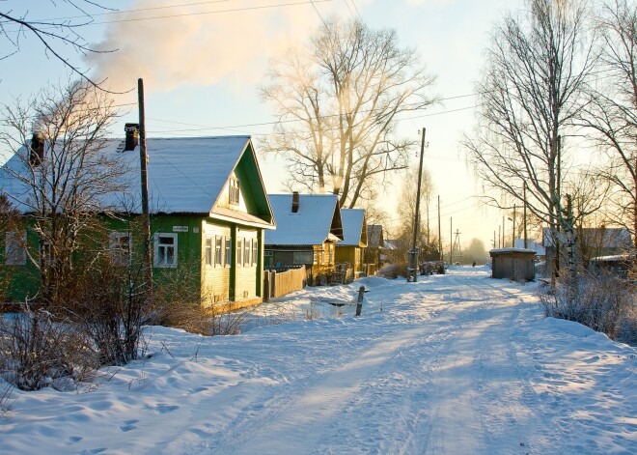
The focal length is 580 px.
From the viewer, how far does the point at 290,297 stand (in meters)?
27.6

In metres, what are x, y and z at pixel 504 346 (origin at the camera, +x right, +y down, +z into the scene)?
(3.71, 2.37, 11.54)

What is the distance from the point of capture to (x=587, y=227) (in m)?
32.5

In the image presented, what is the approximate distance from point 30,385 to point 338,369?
4.26m

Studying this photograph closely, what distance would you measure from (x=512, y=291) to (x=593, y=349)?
21.8m

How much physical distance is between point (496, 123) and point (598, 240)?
13.2 m

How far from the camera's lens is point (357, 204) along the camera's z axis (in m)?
51.2

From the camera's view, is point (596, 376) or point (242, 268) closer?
point (596, 376)

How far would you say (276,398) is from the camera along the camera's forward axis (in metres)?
7.00

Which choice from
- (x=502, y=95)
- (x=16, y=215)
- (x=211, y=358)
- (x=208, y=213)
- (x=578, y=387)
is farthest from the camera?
(x=502, y=95)

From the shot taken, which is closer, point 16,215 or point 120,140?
point 16,215

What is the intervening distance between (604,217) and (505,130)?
6.40 metres

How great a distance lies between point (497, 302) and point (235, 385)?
712 inches

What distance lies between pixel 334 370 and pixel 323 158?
34.8 meters

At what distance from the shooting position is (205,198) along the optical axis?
19578 millimetres

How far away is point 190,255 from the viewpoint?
19.4 metres

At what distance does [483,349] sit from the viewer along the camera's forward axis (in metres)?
11.1

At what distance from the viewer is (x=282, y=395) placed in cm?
714

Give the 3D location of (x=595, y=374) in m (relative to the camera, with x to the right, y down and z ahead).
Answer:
(4.14, 2.20, 8.65)

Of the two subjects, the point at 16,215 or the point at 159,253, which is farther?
the point at 159,253

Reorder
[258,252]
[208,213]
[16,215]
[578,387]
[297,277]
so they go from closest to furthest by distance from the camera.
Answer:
[578,387] → [16,215] → [208,213] → [258,252] → [297,277]

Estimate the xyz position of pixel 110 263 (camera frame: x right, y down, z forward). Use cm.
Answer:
(-324, 56, 899)

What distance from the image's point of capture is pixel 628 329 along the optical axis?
46.3 ft
